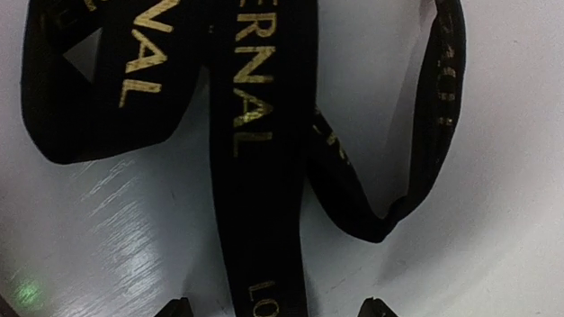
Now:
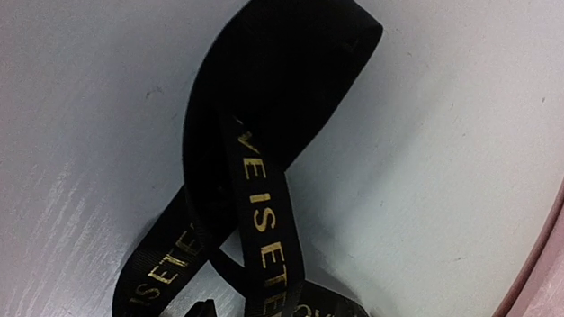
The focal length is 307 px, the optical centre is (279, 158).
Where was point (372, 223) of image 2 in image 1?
[508, 266]
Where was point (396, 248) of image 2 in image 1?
[511, 291]
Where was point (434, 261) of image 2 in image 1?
[525, 311]
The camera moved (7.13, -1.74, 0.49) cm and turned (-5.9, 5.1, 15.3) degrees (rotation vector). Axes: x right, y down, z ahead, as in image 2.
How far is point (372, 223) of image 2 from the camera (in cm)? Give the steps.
Match in image 1: (508, 266)
Lens distortion: too large to triangulate
Estimated depth ≈ 12.4 cm
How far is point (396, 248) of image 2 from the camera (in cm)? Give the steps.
Match in image 1: (511, 291)
Lens distortion: too large to triangulate
Estimated depth ≈ 13.2 cm
